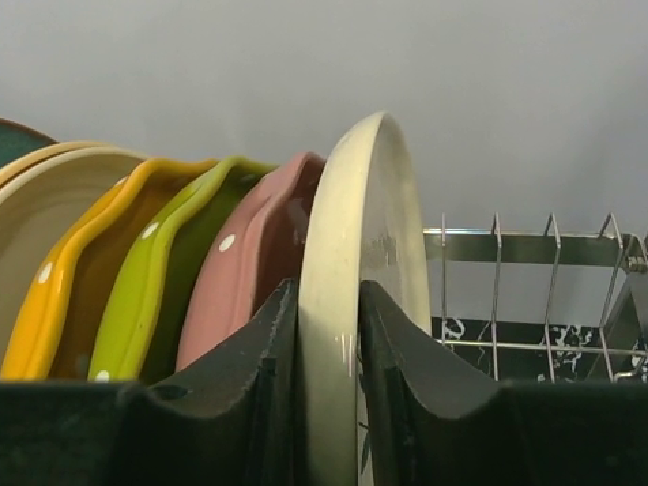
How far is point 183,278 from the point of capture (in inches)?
6.26

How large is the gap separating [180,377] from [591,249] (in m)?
0.281

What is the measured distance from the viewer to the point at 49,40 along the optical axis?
46.3 cm

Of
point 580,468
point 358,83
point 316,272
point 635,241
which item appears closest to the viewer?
point 580,468

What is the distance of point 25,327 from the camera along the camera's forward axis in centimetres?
15.8

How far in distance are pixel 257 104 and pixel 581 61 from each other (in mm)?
269

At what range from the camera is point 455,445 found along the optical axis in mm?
47

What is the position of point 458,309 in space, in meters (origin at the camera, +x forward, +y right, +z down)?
(0.681, 0.172, 0.085)

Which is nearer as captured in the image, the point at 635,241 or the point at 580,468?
the point at 580,468

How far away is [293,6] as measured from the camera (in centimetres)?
40.0

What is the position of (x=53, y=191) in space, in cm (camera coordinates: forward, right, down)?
(19.9, -10.0, -1.9)

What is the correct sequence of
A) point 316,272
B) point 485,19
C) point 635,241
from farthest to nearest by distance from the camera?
point 485,19, point 635,241, point 316,272

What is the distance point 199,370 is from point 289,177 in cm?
10.0

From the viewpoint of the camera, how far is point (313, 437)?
111mm

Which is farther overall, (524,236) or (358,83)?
(358,83)

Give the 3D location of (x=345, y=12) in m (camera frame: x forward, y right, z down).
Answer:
(0.397, 0.016, -0.175)

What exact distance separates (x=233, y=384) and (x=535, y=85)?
0.410 metres

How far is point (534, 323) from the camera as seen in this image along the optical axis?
0.669 meters

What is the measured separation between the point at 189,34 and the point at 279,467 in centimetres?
40.8

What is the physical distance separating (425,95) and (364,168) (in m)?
0.317

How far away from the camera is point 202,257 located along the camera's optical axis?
0.550 ft

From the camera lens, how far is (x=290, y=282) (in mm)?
137
